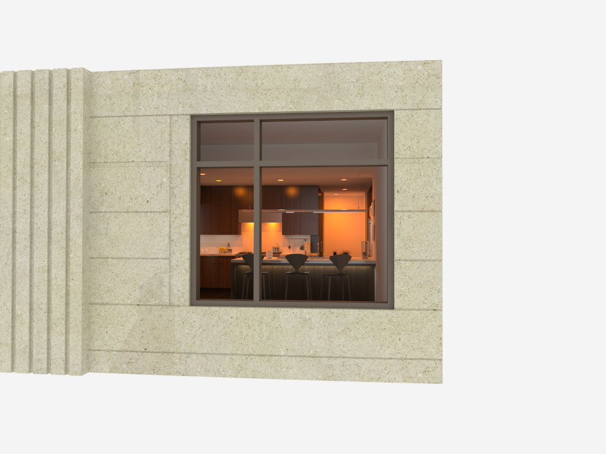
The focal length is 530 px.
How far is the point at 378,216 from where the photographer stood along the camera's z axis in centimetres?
891

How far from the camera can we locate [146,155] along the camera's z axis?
6.09 metres

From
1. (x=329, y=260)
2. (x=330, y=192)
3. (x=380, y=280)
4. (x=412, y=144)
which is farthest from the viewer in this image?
(x=330, y=192)

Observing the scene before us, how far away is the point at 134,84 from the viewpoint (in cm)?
612

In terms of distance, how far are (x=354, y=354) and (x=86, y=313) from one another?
123 inches

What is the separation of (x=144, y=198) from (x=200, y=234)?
703cm

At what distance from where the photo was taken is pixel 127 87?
6.13 m

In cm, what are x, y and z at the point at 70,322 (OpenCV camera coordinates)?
(-265, 109, 603)

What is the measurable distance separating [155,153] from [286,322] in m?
2.44

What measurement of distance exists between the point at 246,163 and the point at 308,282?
419cm

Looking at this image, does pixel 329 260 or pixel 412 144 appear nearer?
pixel 412 144

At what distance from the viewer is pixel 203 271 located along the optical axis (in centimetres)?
1269

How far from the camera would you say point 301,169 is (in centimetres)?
975

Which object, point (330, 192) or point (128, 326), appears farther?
point (330, 192)

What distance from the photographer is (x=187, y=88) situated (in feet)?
19.8

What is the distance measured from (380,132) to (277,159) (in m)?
2.01

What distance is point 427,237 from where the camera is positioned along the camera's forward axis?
574 cm

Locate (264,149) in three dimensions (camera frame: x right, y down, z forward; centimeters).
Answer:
(-69, -138, 938)

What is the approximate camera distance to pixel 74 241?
6.04 meters

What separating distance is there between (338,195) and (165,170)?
1073 cm

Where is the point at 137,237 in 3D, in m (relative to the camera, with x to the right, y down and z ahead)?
(-1.91, 0.12, 6.10)

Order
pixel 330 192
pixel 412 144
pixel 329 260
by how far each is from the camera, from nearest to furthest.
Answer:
pixel 412 144 < pixel 329 260 < pixel 330 192
